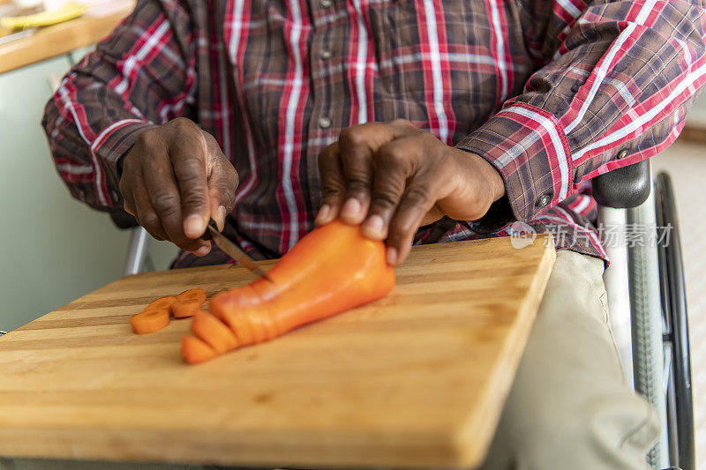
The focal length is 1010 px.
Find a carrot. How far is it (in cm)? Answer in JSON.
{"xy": [307, 286], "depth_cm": 61.1}
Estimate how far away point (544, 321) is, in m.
0.653
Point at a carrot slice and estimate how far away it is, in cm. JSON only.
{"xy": [214, 331], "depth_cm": 59.0}
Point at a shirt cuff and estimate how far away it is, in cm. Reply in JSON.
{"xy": [524, 161], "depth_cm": 70.3}
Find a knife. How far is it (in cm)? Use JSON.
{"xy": [232, 249], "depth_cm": 66.6}
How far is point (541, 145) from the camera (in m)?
0.715
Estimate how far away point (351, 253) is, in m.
0.618
